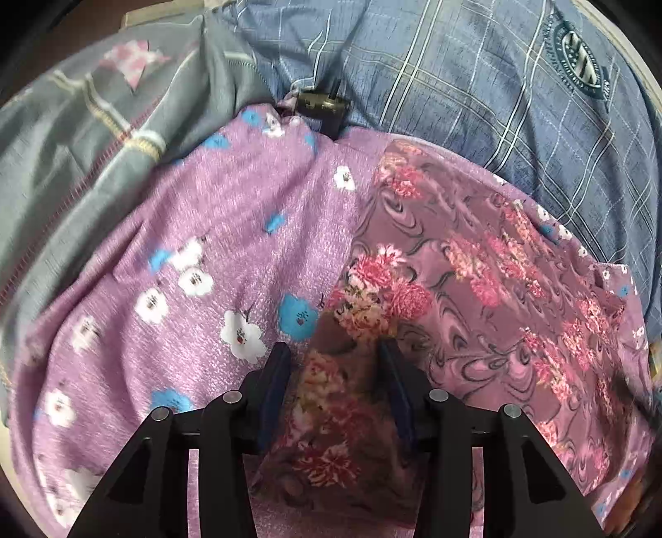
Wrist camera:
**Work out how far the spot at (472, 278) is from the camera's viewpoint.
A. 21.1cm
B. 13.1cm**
B

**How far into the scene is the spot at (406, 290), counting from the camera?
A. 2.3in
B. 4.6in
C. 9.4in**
B

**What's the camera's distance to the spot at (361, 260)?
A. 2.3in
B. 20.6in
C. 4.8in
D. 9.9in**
C

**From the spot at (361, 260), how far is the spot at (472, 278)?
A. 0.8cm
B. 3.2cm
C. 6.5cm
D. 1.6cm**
C

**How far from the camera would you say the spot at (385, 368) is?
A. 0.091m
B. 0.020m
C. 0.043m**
A

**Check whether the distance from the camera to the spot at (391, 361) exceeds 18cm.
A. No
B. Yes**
A

